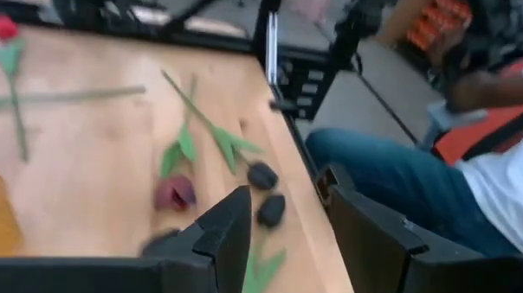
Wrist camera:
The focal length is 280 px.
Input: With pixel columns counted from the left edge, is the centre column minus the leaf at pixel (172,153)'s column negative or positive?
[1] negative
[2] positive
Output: 2
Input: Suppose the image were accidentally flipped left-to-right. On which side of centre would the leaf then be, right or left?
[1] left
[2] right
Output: 2
